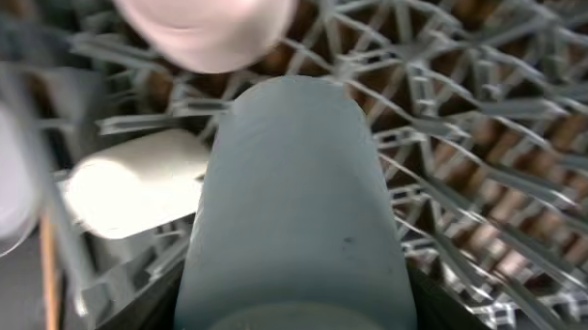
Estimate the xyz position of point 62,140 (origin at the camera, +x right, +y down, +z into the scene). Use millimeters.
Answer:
(-169, -18, 227)

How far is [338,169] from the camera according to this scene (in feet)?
0.275

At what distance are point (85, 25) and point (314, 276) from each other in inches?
12.09

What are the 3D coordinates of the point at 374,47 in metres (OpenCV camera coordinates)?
(0.064, -0.093, 0.249)

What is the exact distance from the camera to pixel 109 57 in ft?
0.884

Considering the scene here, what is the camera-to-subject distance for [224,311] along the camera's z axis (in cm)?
6.3

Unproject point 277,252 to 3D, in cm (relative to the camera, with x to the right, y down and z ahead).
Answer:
(-0.3, 1.9, 6.7)

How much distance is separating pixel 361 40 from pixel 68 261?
27.2 centimetres

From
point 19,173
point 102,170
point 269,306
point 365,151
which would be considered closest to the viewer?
point 269,306

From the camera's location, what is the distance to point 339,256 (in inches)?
2.64

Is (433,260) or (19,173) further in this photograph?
(19,173)

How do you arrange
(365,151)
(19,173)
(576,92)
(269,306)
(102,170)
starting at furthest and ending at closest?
(19,173) → (576,92) → (102,170) → (365,151) → (269,306)

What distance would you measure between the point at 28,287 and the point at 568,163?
531mm

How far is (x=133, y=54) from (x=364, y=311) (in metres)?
0.282

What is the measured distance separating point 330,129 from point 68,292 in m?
0.379

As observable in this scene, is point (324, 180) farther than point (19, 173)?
No

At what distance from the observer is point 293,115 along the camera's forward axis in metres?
0.098

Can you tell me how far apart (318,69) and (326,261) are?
0.713 ft

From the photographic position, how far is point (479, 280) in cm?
20.9

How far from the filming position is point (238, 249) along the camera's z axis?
0.069 metres

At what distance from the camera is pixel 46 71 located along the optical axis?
222mm

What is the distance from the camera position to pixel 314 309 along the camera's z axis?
0.060 m

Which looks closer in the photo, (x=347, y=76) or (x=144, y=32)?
(x=144, y=32)
